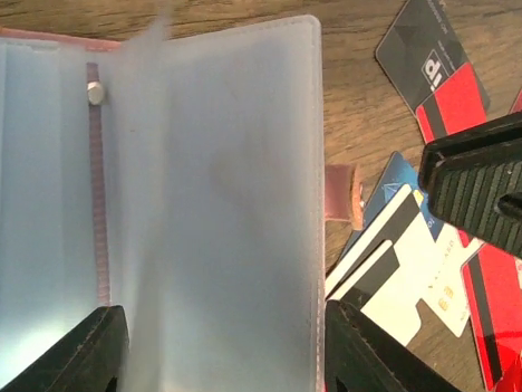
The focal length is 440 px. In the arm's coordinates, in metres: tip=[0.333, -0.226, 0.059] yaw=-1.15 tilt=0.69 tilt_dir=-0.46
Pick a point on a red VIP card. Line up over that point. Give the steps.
Red VIP card: at (490, 274)
Going straight down, the gripper lands at: (199, 315)
Gap right in the image ≈ 0.211 m
Gap up in the image ≈ -0.030 m, ignoring height (the point only appears above the landing spot because of the viewpoint)
Image right, in the arm's axes = (cos(yaw), sin(yaw)) = (cos(-1.15), sin(-1.15)) = (0.408, -0.913)
Image up, in the arm's axes = (-sin(yaw), cos(yaw)) = (0.913, 0.408)
Move = gap right · image right + gap up · image up = 0.211 · (0.408, -0.913) + (-0.030) · (0.913, 0.408) = (0.059, -0.205) m
New position = tip + move = (0.333, -0.226) + (0.059, -0.205) = (0.392, -0.431) m
Distance to move = √(0.059² + (-0.205)²) = 0.213 m
Lined up already (within 0.02 m)? 0.213 ≥ 0.02, so no
